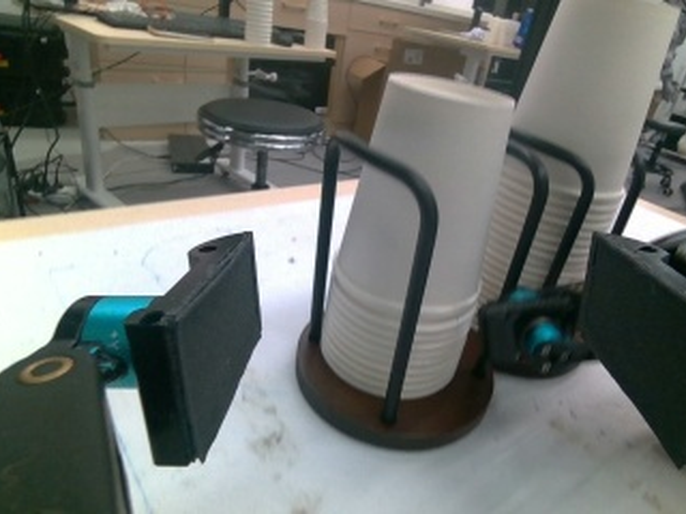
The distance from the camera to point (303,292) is 315 millimeters.
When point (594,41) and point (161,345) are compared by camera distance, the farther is point (594,41).
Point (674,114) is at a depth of 3406 millimeters.
